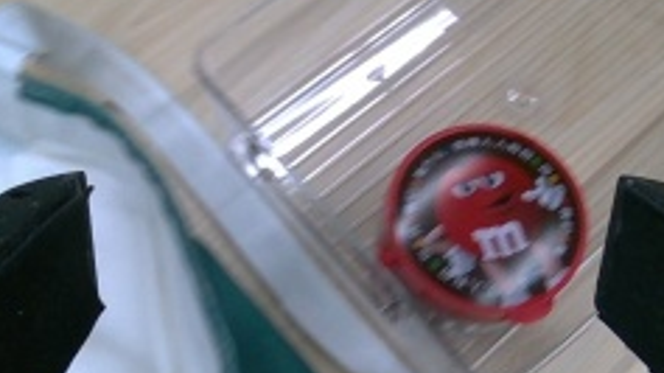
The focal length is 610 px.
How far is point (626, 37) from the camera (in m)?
0.306
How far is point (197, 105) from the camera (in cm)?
30.1
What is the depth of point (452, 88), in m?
0.299
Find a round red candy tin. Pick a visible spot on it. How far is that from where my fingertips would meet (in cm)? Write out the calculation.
Where the fingertips would meet: at (357, 245), depth: about 11.4 cm
Round red candy tin: at (486, 234), depth: about 19.0 cm
Ahead = object depth - fingertip depth = 19.0 - 11.4 = 7.6 cm
Right of the fingertips: about 4.7 cm
Down from the fingertips: about 0.2 cm
Total distance = sqrt(ahead^2 + right^2 + down^2) = sqrt(7.6^2 + 4.7^2 + 0.2^2) = 8.9 cm
